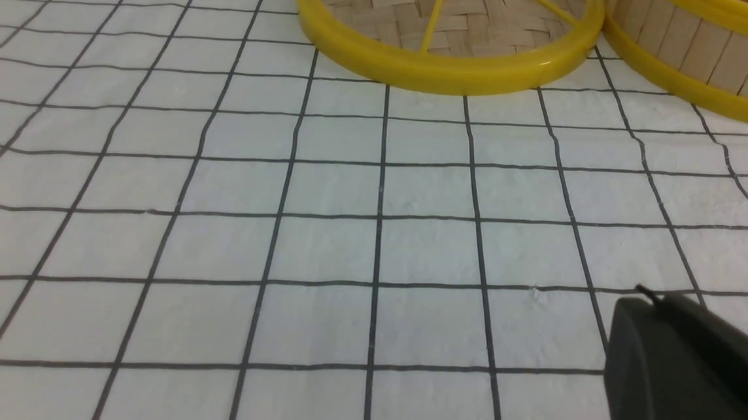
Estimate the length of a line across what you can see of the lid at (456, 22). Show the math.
Physical size ≈ 20.6 cm
Opposite edges: (300, 22), (601, 22)
Apparent size = 601 - 300 = 301 px
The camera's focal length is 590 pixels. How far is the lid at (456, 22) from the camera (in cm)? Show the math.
Depth = focal length · physical size / apparent size = 590 · 20.6 / 301 = 40.4 cm
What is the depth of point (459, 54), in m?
0.36
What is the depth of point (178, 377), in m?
0.22
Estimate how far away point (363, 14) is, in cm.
38.3
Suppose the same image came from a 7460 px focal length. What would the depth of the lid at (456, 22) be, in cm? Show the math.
Depth = focal length · physical size / apparent size = 7460 · 20.6 / 301 = 510.6 cm
